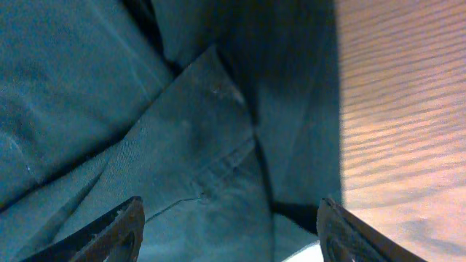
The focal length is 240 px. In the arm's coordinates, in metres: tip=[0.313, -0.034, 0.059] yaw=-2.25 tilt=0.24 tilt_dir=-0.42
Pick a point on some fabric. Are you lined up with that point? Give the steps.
Fabric: at (209, 139)
Going straight down, the gripper lands at: (237, 159)
Gap right in the picture: about -0.020 m
Gap up in the picture: about 0.015 m
Picture right, in the arm's axes = (cos(yaw), sin(yaw)) = (cos(-2.25), sin(-2.25)) = (-0.628, -0.778)
Picture up, in the arm's axes = (-sin(yaw), cos(yaw)) = (0.778, -0.628)
Move = gap right * picture right + gap up * picture up = -0.020 * (-0.628, -0.778) + 0.015 * (0.778, -0.628) = (0.024, 0.006) m
Goal = tip + move = (0.313, -0.034) + (0.024, 0.006) = (0.337, -0.028) m
Distance to move = sqrt(0.024^2 + 0.006^2) = 0.025 m
Lined up (within 0.02 m)? 0.025 >= 0.02, so no
